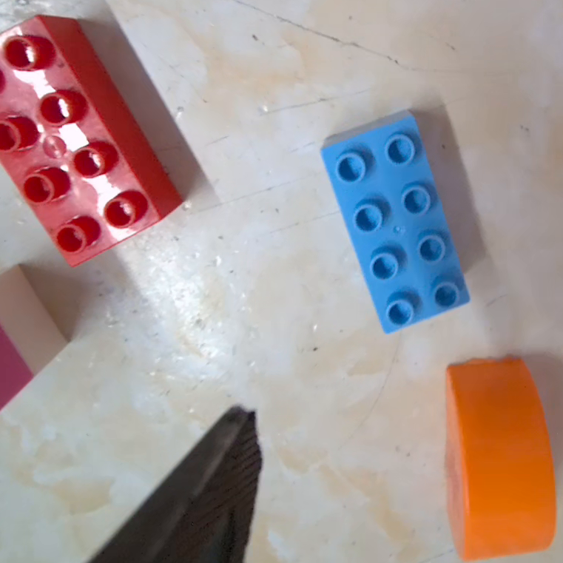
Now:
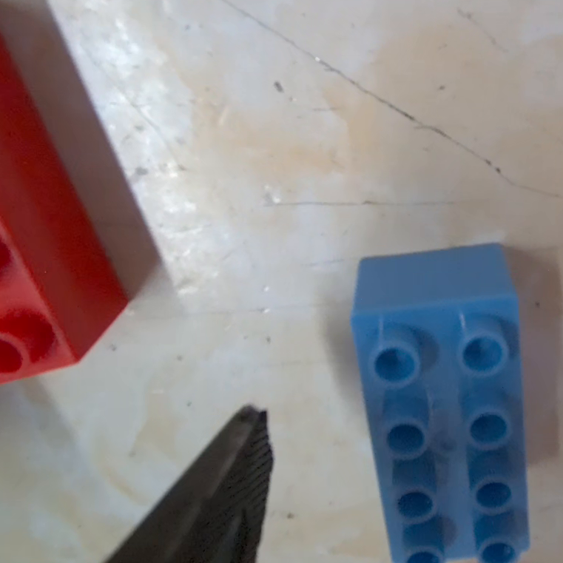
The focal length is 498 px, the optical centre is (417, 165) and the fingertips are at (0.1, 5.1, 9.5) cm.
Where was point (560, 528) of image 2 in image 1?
[506, 319]
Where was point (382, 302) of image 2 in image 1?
[337, 142]
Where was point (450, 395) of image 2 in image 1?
[389, 189]
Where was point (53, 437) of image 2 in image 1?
[142, 318]
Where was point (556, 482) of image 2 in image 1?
[492, 282]
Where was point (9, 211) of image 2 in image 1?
[114, 128]
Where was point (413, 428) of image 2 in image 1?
[371, 210]
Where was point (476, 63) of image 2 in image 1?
out of view
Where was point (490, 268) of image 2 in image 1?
[400, 114]
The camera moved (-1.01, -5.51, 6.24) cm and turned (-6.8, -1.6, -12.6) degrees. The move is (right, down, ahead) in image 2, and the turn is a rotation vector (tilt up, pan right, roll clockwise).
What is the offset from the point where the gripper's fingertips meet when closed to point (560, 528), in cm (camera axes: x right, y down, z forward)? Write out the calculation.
Same point in image 1: (506, 319)
Lens distortion: small
With the camera's turn undone = (506, 319) rotated by (6.8, 1.6, 12.6) degrees = (489, 274)
Parallax in y = 274 − 528 = -254 px
Pixels from centre = 274 − 165 = 109 px
Depth = (focal length × move down − pixels from centre × move ahead) ÷ parallax = (498 × (-5.51) − 109 × 6.24) ÷ (-254) = (-2743.98 − 680.16) ÷ (-254) = -3424.14 ÷ (-254) = 13.5 cm
Right of the camera ≈ 3.9 cm
Down from the camera ≈ 9.2 cm
From the fingertips = (right, down, depth) − fingertips = (3.9, 9.2, 13.5) − (0.1, 5.1, 9.5) = (3.8, 4.1, 4.0) cm
Between the fingers? no
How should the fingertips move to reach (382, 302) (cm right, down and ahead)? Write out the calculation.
Same point in image 1: (337, 142)
Lens distortion: small
With the camera's turn undone = (337, 142) rotated by (6.8, 1.6, 12.6) degrees = (364, 67)
Parallax in y = 67 − 302 = -235 px
Pixels from centre = 67 − 165 = -98 px
Depth = (focal length × move down − pixels from centre × move ahead) ÷ parallax = (498 × (-5.51) − (-98) × 6.24) ÷ (-235) = (-2743.98 − (-611.52)) ÷ (-235) = -2132.46 ÷ (-235) = 9.1 cm
Right of the camera ≈ -0.6 cm
Down from the camera ≈ 2.3 cm
From the fingertips = (right, down, depth) − fingertips = (-0.6, 2.3, 9.1) − (0.1, 5.1, 9.5) = (-0.7, -2.8, -0.4) cm
Between the fingers? no
